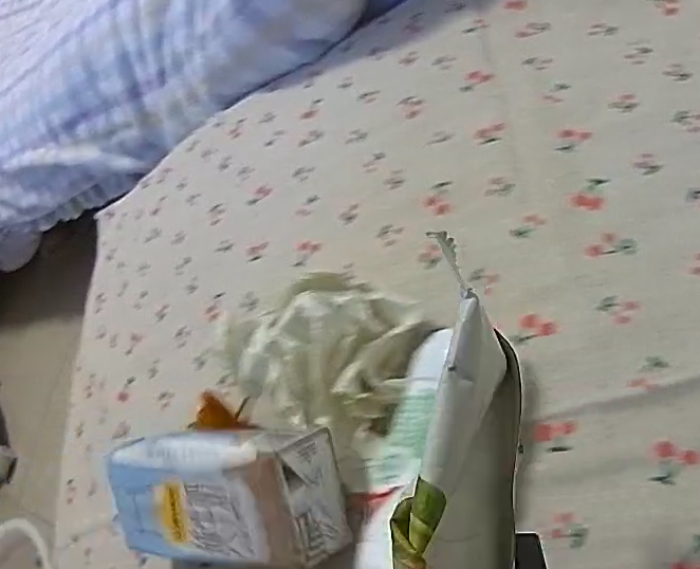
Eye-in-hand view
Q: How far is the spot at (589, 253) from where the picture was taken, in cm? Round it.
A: About 25 centimeters
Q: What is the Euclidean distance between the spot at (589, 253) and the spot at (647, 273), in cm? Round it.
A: About 3 centimeters
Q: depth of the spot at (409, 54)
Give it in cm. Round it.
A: About 39 centimeters
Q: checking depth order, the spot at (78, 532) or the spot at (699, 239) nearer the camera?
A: The spot at (699, 239)
